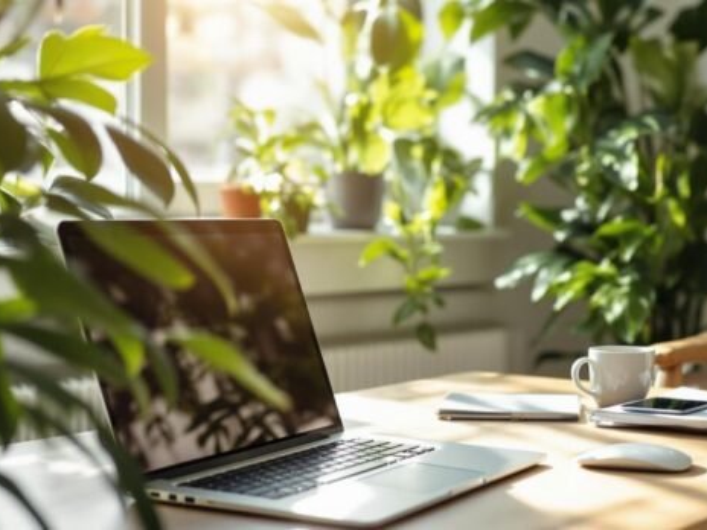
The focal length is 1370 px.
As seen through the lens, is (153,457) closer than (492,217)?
Yes

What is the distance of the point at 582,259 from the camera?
11.4 feet

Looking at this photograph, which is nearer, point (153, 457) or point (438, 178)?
point (153, 457)

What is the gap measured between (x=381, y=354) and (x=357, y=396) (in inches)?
56.6

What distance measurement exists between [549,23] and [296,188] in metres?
1.12

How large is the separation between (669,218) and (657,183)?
0.30 feet

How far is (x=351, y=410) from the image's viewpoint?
189cm

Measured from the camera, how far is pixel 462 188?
3.63m

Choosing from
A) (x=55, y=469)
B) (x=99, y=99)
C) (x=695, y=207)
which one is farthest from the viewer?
(x=695, y=207)

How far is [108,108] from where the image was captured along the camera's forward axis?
1272 millimetres

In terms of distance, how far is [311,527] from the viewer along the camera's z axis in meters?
1.20

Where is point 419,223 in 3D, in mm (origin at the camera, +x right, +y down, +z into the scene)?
(171, -108, 3543)

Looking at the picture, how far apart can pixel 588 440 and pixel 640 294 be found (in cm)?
164

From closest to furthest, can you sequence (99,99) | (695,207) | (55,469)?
(99,99) → (55,469) → (695,207)

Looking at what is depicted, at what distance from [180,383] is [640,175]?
6.98 feet

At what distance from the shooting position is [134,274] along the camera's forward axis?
1445mm

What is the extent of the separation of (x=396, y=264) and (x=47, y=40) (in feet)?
8.16

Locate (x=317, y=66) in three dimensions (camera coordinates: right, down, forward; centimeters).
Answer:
(-10, -55, 379)

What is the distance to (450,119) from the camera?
396 cm

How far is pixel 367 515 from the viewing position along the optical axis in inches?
47.4

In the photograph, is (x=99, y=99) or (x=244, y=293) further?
(x=244, y=293)

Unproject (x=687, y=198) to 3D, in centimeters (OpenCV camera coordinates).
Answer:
(82, -16, 334)

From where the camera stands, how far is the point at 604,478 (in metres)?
1.40
